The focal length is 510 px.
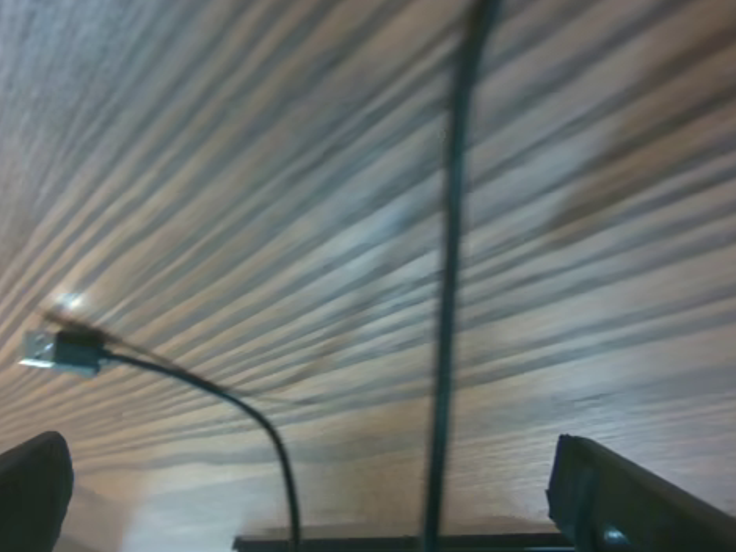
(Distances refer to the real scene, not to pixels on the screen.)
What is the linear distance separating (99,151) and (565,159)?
0.101 metres

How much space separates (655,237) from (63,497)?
0.397 feet

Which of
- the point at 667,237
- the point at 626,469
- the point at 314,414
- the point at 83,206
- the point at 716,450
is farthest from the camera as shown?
the point at 314,414

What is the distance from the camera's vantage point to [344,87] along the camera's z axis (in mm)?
91

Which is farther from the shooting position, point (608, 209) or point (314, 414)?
point (314, 414)

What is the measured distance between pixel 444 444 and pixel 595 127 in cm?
13.0

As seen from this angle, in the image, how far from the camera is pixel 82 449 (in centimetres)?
29.8

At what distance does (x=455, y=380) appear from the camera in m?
0.153

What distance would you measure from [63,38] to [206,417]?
164 mm

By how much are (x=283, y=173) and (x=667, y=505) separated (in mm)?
87

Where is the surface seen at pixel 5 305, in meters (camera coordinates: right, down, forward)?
(-0.139, 0.011, 0.181)

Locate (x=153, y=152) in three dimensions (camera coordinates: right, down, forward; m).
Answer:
(-0.049, -0.028, 0.111)

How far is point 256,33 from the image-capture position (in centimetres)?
8.7

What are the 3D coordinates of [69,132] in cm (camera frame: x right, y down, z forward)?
(-6.9, -3.3, 11.2)

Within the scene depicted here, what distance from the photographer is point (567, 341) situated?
0.429ft

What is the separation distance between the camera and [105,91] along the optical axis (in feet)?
0.332

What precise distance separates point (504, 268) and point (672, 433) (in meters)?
0.080

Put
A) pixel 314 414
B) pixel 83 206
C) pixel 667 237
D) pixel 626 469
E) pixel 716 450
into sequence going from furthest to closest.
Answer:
pixel 314 414 → pixel 716 450 → pixel 83 206 → pixel 667 237 → pixel 626 469

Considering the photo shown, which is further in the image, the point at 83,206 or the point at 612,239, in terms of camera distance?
the point at 83,206

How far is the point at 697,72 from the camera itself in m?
0.080

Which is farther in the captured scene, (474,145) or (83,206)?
(83,206)

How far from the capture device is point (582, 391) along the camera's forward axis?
0.475 feet

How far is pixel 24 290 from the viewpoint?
0.557 ft
